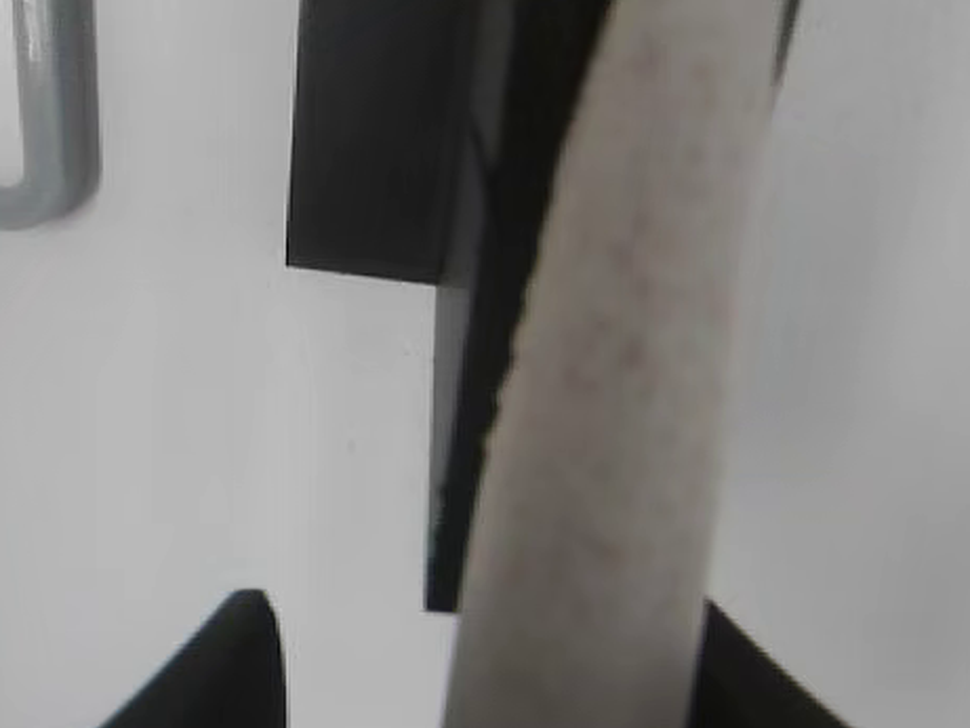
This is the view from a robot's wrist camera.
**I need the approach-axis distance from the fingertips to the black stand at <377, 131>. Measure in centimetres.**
10 cm.

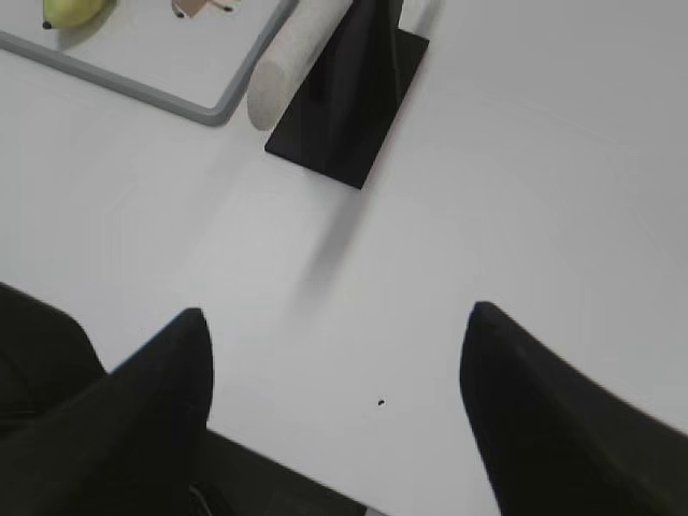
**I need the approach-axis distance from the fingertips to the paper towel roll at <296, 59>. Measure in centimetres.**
15 cm.

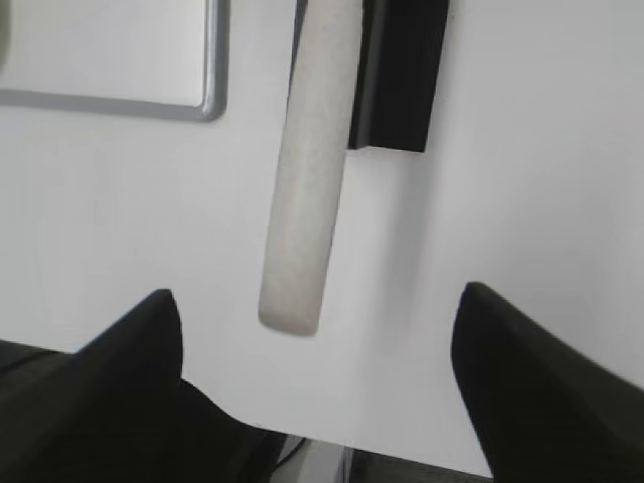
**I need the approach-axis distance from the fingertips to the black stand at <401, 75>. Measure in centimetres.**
16 cm.

